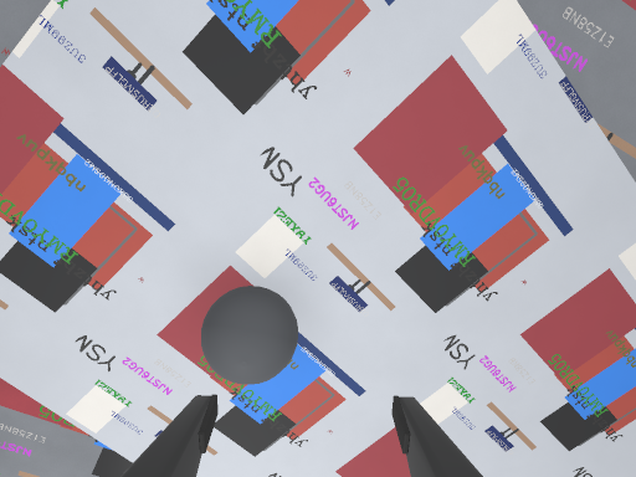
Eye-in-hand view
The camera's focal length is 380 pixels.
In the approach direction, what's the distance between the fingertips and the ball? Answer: Approx. 63 mm
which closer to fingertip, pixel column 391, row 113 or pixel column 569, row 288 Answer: Pixel column 391, row 113
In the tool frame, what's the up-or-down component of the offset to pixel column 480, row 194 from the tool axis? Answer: Up 54 mm
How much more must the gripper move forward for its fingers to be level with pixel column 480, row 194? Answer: Approx. 117 mm
